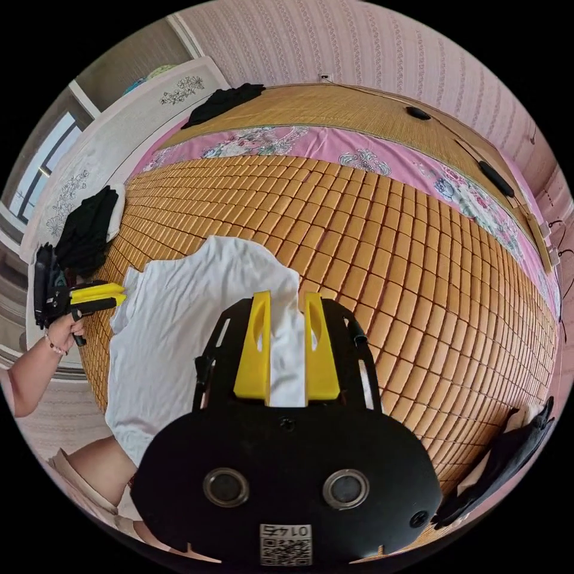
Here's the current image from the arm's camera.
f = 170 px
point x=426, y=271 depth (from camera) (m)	0.178
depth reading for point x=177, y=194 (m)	0.338
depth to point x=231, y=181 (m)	0.297
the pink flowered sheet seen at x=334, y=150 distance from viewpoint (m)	0.273
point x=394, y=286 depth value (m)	0.182
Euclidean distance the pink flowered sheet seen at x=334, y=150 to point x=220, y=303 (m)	0.376
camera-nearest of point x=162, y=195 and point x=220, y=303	point x=220, y=303
